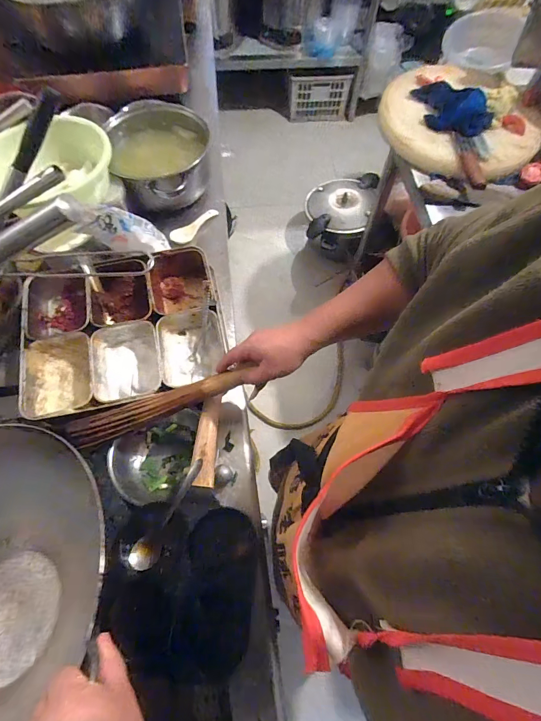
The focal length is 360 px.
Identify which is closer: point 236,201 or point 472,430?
point 472,430

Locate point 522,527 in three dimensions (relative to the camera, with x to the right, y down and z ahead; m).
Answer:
(0.117, 0.077, 0.168)

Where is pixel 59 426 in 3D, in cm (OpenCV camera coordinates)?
(-32.0, 10.0, 55.1)

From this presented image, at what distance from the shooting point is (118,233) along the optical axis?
0.65 metres

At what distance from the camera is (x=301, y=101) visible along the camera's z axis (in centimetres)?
207.9

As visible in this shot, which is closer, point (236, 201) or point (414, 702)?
point (414, 702)

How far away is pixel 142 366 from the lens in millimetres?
642

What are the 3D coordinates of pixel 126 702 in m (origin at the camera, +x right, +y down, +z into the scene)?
(-0.111, 0.265, 0.281)

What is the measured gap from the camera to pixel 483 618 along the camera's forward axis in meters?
0.16

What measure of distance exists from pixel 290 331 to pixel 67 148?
60.1 centimetres

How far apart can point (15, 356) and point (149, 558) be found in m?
0.45

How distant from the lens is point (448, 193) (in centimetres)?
83.5

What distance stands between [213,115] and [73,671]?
2.17 metres

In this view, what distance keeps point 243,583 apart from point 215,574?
0.04m

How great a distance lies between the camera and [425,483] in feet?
0.76

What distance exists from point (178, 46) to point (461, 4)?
155.3 centimetres

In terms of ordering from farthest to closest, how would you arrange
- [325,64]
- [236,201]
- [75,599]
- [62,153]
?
[325,64] → [236,201] → [62,153] → [75,599]

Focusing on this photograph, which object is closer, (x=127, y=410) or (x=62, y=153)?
(x=127, y=410)

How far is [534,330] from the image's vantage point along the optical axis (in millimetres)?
189

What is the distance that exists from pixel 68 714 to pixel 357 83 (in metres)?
2.61

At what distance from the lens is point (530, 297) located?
200 mm

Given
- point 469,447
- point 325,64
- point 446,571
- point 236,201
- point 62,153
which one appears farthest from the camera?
point 325,64

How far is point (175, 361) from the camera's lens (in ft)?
2.12
